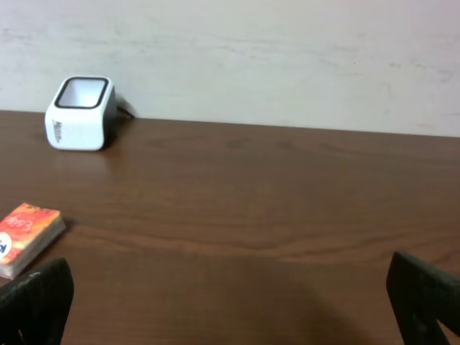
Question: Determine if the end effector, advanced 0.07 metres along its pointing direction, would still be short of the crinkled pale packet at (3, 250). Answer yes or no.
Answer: Yes.

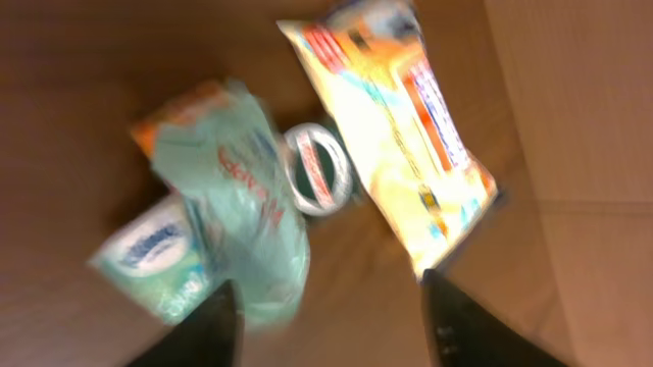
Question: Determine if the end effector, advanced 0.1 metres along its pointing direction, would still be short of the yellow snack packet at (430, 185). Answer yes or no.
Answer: Yes.

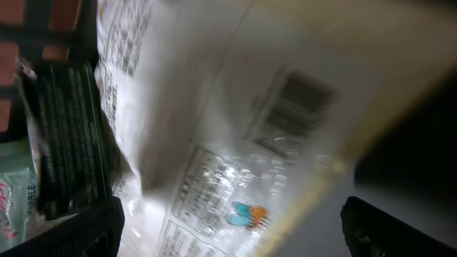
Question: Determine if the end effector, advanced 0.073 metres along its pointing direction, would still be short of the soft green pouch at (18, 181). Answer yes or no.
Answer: No.

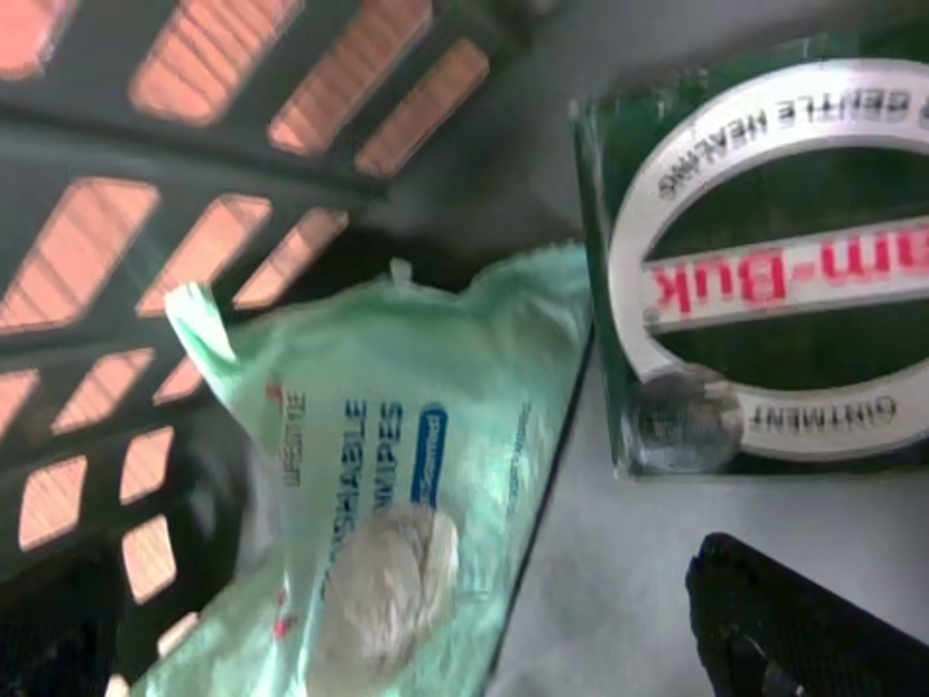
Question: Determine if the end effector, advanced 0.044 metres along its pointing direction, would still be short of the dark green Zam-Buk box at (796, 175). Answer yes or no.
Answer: No.

